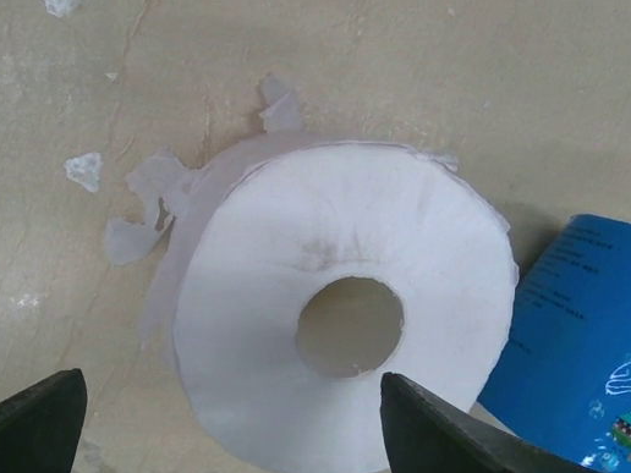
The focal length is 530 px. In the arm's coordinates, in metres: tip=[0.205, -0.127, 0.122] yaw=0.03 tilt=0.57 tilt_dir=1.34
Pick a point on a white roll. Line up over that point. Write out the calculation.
White roll: pixel (306, 210)
Where the gripper would land: (226, 360)
Gap right in the image ≈ 0.022 m
Gap up in the image ≈ 0.045 m
Image right, in the arm's axes = (cos(yaw), sin(yaw)) = (cos(0.03), sin(0.03)) = (1.000, 0.030)
Image up, in the arm's axes = (-sin(yaw), cos(yaw)) = (-0.030, 1.000)
Move = gap right × image right + gap up × image up = 0.022 × (1.000, 0.030) + 0.045 × (-0.030, 1.000) = (0.021, 0.046) m
New position = tip + move = (0.205, -0.127) + (0.021, 0.046) = (0.226, -0.081) m
Distance to move = √(0.021² + 0.046²) = 0.051 m
Lined up before the move (within 0.02 m)? 0.051 ≥ 0.02, so no
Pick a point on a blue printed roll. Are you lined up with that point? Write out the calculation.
Blue printed roll: pixel (626, 386)
Where the gripper would land: (226, 360)
Gap right in the image ≈ 0.154 m
Gap up in the image ≈ -0.026 m
Image right, in the arm's axes = (cos(yaw), sin(yaw)) = (cos(0.03), sin(0.03)) = (1.000, 0.030)
Image up, in the arm's axes = (-sin(yaw), cos(yaw)) = (-0.030, 1.000)
Move = gap right × image right + gap up × image up = 0.154 × (1.000, 0.030) + (-0.026) × (-0.030, 1.000) = (0.155, -0.021) m
New position = tip + move = (0.205, -0.127) + (0.155, -0.021) = (0.360, -0.148) m
Distance to move = √(0.155² + (-0.021)²) = 0.156 m
Lined up (within 0.02 m)? 0.156 ≥ 0.02, so no
